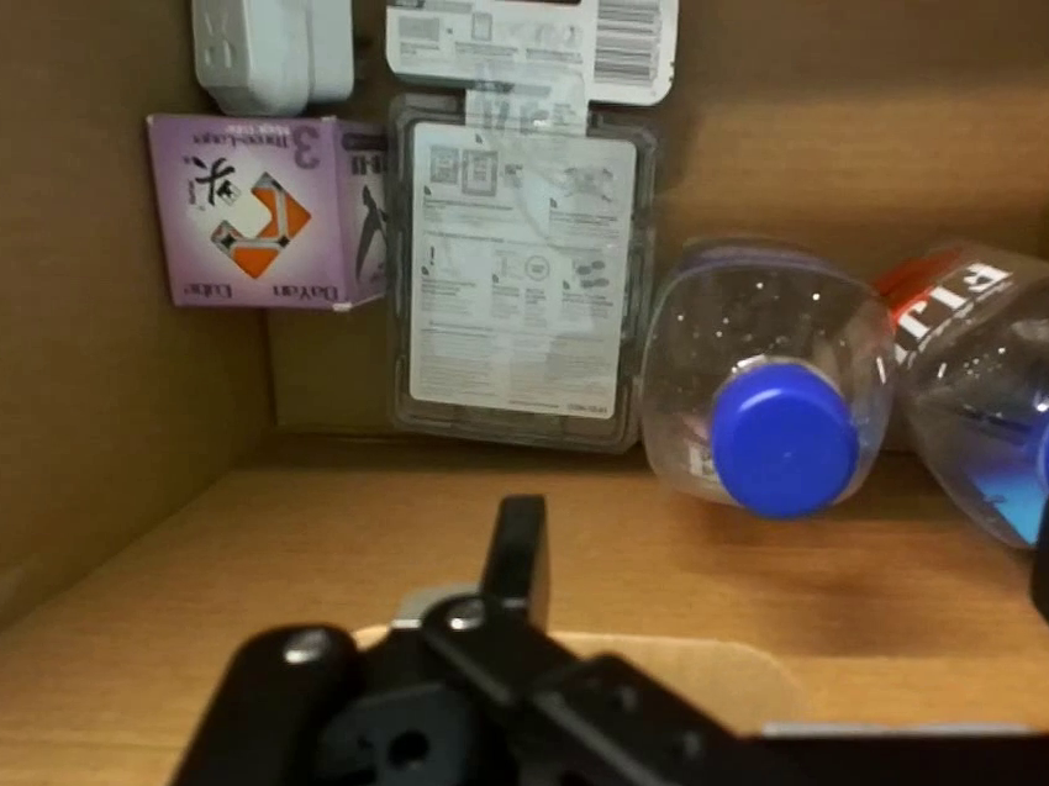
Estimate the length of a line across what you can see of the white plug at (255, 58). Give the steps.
Physical size: about 5.6 cm
Edges: (194, 58), (353, 58)
Apparent size = 353 - 194 = 159 px
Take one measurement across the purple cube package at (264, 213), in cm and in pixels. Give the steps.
Physical size: about 5.9 cm
Edges: (263, 307), (267, 120)
Apparent size = sqrt((267 - 263)^2 + (307 - 120)^2) = 187 px
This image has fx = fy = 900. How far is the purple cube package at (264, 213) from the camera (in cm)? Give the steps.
Distance = focal length * physical size / apparent size = 900 * 5.9 / 187 = 28.4 cm
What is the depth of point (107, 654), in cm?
22.2
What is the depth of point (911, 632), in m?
0.233
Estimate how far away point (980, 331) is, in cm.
23.0
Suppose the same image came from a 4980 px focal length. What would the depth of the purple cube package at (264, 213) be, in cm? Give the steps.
Distance = focal length * physical size / apparent size = 4980 * 5.9 / 187 = 157.1 cm
